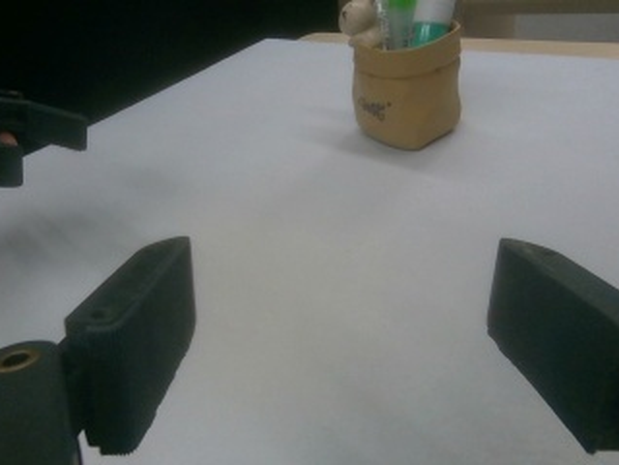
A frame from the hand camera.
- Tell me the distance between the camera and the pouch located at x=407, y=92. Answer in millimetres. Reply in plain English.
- 292 mm or so.
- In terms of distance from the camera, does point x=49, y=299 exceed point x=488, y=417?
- Yes.
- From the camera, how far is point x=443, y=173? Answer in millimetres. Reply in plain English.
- 294 mm from the camera.
